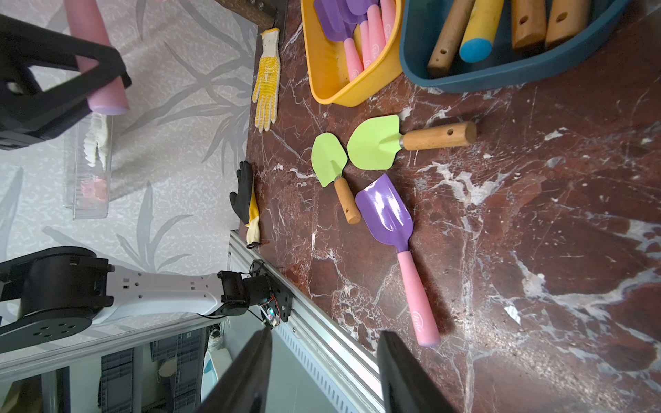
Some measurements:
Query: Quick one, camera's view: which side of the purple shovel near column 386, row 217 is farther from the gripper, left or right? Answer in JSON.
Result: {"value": "right"}
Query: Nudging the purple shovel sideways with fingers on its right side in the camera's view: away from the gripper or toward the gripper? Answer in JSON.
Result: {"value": "toward the gripper"}
